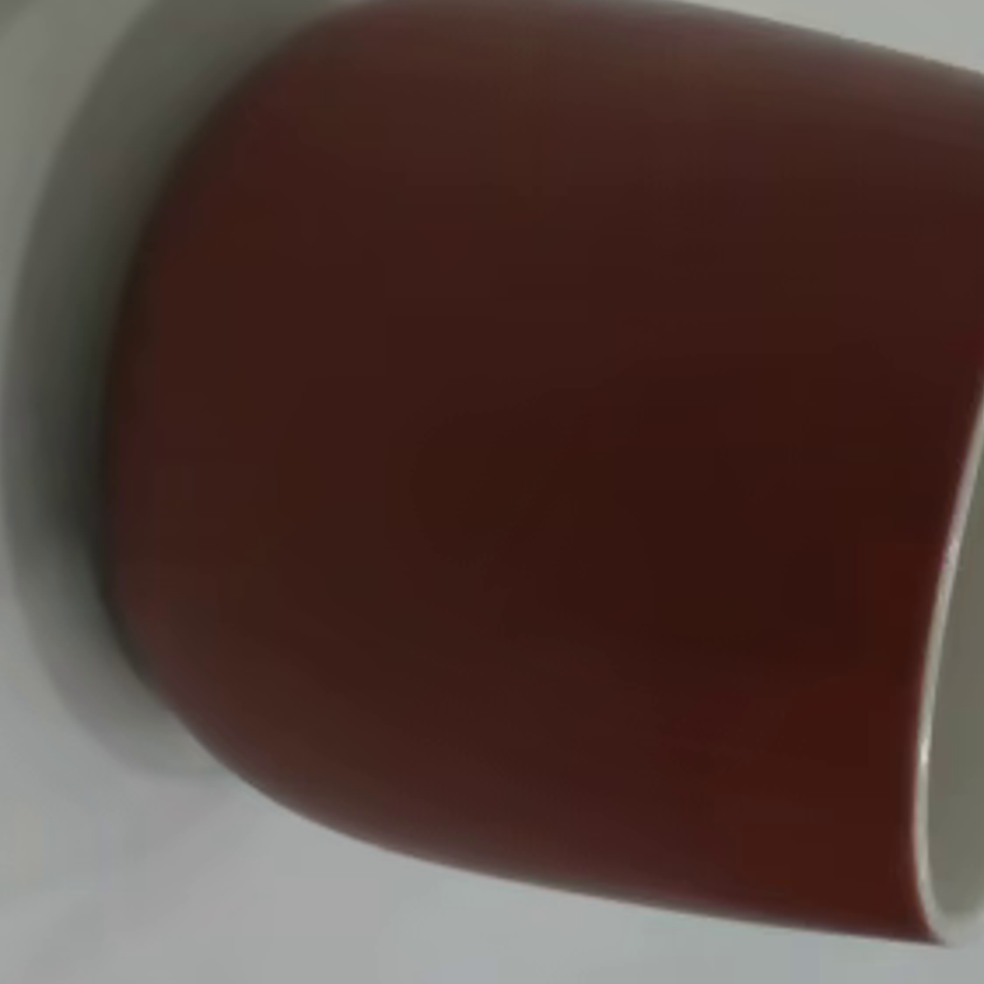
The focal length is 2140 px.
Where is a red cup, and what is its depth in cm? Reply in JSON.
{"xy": [628, 470], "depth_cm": 18.5}
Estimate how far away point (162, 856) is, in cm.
24.5
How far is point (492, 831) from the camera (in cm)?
20.6
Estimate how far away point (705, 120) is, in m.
0.19
